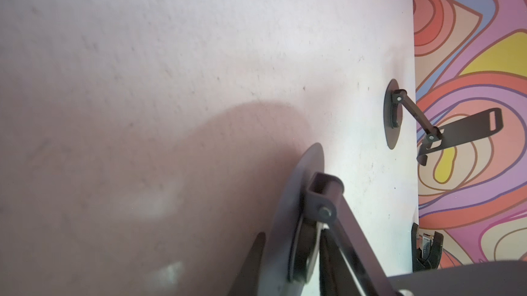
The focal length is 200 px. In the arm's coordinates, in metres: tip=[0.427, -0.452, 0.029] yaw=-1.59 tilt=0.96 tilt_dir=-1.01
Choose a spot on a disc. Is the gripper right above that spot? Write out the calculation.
Disc: pixel (279, 291)
Going straight down, the gripper lands at: (285, 245)
Gap right in the picture ≈ -0.013 m
Gap up in the picture ≈ -0.010 m
Picture right, in the arm's axes = (cos(yaw), sin(yaw)) = (cos(-1.59), sin(-1.59)) = (-0.019, -1.000)
Picture up, in the arm's axes = (-sin(yaw), cos(yaw)) = (1.000, -0.019)
Move = gap right × picture right + gap up × picture up = -0.013 × (-0.019, -1.000) + (-0.010) × (1.000, -0.019) = (-0.010, 0.013) m
Goal = tip + move = (0.427, -0.452) + (-0.010, 0.013) = (0.417, -0.439) m
Length of the move = √((-0.010)² + 0.013²) = 0.016 m
Lined up (within 0.02 m)? 0.016 < 0.02, so yes
